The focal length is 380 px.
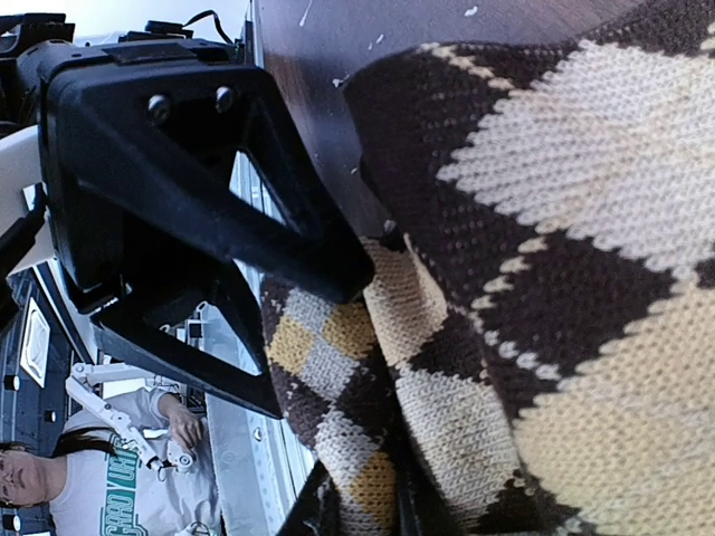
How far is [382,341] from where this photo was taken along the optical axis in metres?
0.085

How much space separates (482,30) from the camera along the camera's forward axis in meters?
0.079

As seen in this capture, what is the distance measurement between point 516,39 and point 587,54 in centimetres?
3.0

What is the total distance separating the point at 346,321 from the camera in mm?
90

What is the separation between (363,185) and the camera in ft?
0.427

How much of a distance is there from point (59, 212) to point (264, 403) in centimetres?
8.6

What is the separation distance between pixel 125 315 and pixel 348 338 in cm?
8.1

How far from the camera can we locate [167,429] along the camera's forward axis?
2.747 feet

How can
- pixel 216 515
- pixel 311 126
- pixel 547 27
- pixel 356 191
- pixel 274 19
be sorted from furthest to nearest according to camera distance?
pixel 216 515 → pixel 274 19 → pixel 311 126 → pixel 356 191 → pixel 547 27

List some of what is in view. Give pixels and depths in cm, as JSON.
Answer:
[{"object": "argyle sock", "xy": [581, 256], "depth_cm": 4.7}]

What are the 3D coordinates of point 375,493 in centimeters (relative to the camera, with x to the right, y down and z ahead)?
(0.3, 4.7, 6.8)

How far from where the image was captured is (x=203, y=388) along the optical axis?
0.364 ft

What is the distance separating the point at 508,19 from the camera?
0.233 feet

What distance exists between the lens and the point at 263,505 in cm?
24.2

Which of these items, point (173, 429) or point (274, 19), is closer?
point (274, 19)

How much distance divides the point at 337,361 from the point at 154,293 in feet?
0.261

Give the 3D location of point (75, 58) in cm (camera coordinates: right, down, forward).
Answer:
(-7.7, -5.6, 7.1)

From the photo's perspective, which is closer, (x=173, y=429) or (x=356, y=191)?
(x=356, y=191)
